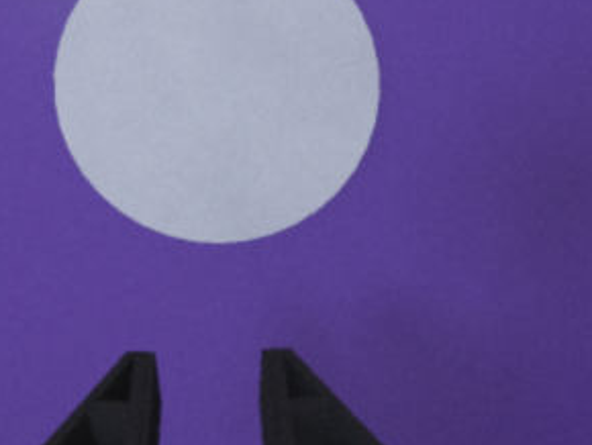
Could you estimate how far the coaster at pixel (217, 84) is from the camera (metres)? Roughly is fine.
0.17 m.

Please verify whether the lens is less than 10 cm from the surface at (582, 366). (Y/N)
N

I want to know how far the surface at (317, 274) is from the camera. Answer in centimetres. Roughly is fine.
20 cm or so.

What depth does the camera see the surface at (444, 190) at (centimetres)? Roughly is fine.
Roughly 19 cm.

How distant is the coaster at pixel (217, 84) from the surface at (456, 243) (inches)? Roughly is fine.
4 in or so.

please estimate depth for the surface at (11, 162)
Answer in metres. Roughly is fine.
0.18 m, roughly.

